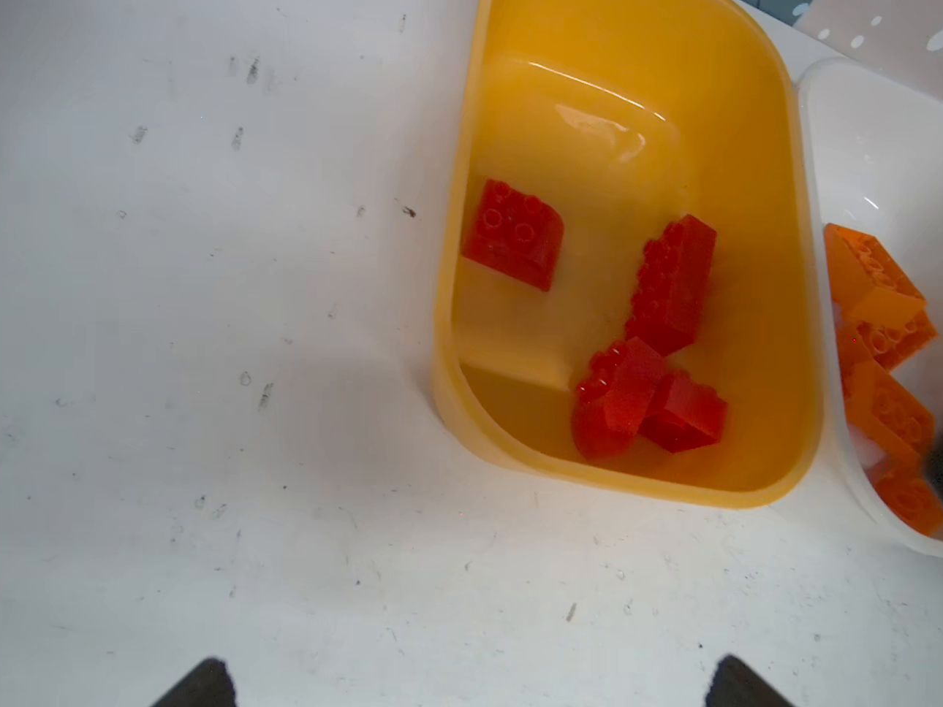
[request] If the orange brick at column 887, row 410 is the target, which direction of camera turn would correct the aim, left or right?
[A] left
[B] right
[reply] B
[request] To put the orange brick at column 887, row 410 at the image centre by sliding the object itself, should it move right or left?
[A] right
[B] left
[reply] B
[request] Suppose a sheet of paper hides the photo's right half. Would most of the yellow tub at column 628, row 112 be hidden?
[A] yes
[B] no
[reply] A
